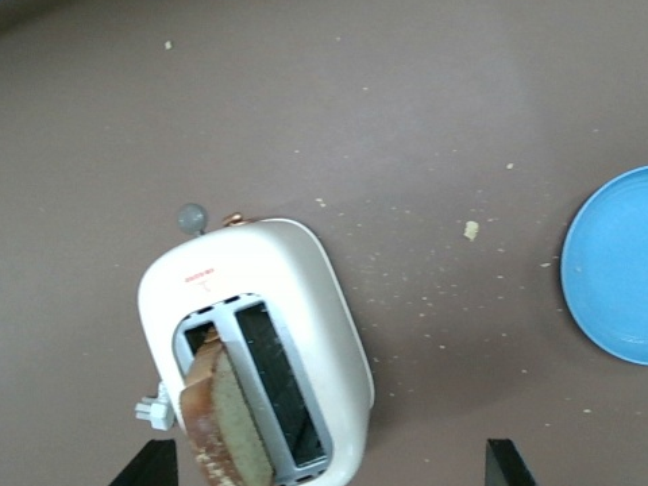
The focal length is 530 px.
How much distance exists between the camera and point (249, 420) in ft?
1.270

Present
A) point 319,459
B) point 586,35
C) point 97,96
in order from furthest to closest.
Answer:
point 97,96 > point 586,35 > point 319,459

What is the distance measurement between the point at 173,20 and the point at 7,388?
431 mm

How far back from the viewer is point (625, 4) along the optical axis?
494 millimetres

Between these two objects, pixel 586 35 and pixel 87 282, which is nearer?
pixel 586 35

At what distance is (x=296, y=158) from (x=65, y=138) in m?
0.243

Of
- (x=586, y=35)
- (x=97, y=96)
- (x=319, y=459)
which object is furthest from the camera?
(x=97, y=96)

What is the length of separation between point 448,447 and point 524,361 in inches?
4.79

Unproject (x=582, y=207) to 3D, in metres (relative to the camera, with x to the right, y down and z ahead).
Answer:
(0.251, -0.035, 0.489)

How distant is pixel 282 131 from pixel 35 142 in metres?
0.261

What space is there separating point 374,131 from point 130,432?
1.358 ft

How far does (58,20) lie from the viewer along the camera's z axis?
56.0 cm

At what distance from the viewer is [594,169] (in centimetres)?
50.6

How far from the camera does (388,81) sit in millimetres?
525

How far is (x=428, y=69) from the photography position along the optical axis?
0.519 meters

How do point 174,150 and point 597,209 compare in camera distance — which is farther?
point 174,150

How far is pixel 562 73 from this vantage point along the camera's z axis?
0.505 meters

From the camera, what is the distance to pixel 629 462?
518 millimetres

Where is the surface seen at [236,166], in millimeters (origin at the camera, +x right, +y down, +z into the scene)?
(-88, -78, 547)

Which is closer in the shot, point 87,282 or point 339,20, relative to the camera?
point 339,20

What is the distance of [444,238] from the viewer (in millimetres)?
527

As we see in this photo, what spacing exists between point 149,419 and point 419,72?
45.3 centimetres

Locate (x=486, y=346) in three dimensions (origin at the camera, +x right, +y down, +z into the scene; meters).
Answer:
(0.169, 0.107, 0.528)
